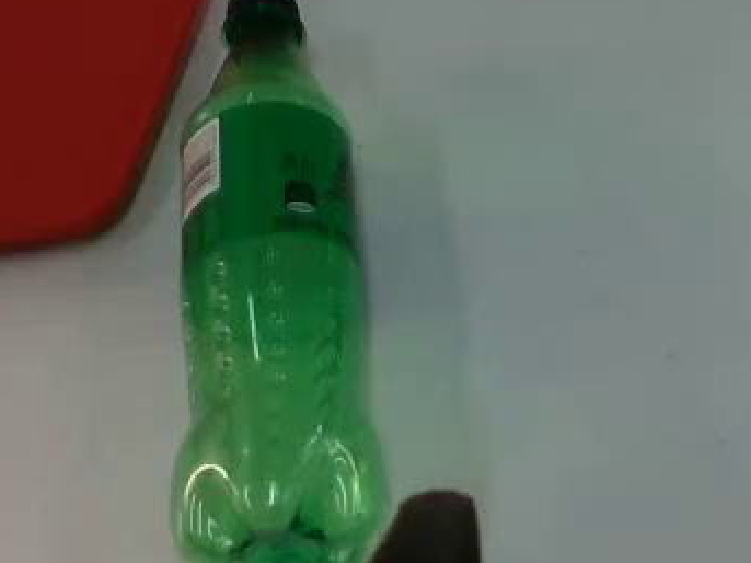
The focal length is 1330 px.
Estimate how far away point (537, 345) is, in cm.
45.9
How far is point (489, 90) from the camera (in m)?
0.54
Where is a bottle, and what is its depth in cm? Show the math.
Position in the image: (279, 474)
Edge pixels: (182, 289), (362, 289)
Size in pixels = 362 − 182 = 180 px
Real size ≈ 5.6 cm
Distance from the camera = focal length × real size ÷ size in pixels = 1330 × 5.6 ÷ 180 = 41.4 cm
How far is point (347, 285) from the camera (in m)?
0.43
